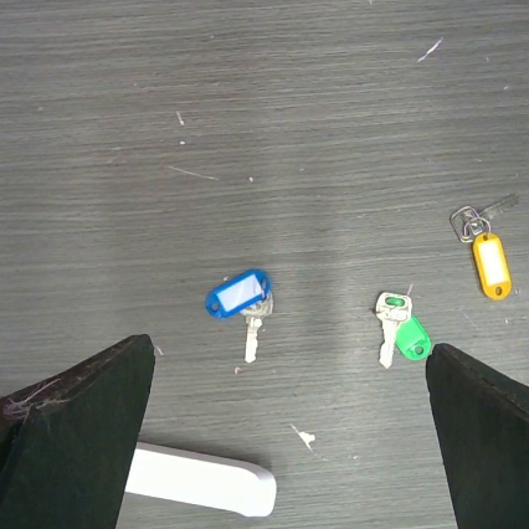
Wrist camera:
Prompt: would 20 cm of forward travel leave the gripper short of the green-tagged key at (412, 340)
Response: no

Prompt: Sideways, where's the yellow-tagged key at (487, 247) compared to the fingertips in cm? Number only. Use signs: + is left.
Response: -14

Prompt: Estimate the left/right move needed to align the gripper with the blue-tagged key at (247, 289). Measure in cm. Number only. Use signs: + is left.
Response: 3

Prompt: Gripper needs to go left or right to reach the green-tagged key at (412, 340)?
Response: right

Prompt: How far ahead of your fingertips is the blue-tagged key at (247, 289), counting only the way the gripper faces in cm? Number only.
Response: 14

